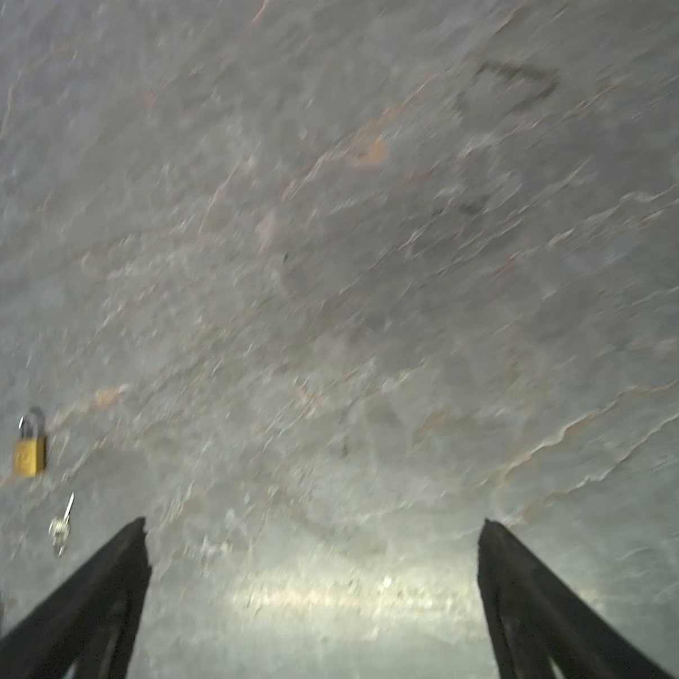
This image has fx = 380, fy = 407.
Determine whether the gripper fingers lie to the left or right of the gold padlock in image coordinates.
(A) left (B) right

(B) right

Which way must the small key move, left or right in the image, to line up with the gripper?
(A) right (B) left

(A) right

